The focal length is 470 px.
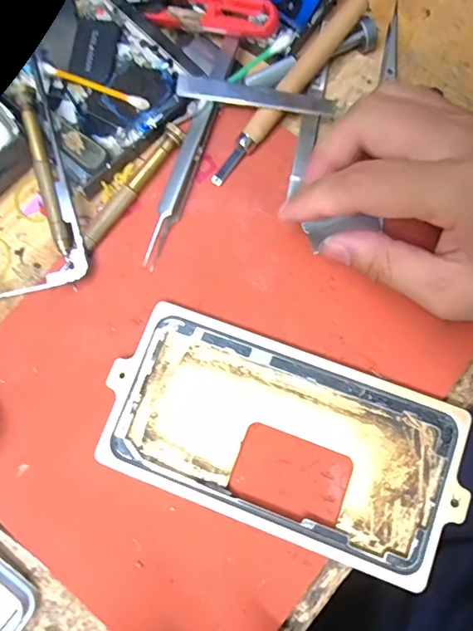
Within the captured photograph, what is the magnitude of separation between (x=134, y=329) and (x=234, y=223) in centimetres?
7.8

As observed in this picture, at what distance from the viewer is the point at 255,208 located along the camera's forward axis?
25.8 centimetres

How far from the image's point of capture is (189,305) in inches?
9.87

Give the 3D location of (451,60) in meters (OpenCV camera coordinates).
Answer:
(0.125, -0.149, 0.274)

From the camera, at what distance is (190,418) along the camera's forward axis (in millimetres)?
237

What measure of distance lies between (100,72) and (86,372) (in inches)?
6.80

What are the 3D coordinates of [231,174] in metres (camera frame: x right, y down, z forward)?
(-0.003, -0.078, 0.261)

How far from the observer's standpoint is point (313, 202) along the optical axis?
211 mm

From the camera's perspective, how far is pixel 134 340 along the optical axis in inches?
9.73

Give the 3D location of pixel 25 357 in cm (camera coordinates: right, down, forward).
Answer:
(-11.1, 2.2, 24.8)

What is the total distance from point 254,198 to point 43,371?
0.15 meters

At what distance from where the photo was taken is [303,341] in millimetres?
244

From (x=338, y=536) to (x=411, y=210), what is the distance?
0.491 feet

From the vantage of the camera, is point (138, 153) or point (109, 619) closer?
point (109, 619)

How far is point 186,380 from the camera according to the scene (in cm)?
24.1

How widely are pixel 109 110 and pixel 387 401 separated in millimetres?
220

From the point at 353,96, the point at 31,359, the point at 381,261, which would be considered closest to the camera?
the point at 381,261

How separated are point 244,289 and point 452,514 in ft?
0.48

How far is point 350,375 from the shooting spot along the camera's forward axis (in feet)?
0.76

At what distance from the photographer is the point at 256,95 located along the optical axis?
25.3cm

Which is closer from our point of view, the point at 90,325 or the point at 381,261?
the point at 381,261

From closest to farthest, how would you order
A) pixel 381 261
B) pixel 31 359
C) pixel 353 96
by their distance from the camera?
pixel 381 261 → pixel 31 359 → pixel 353 96
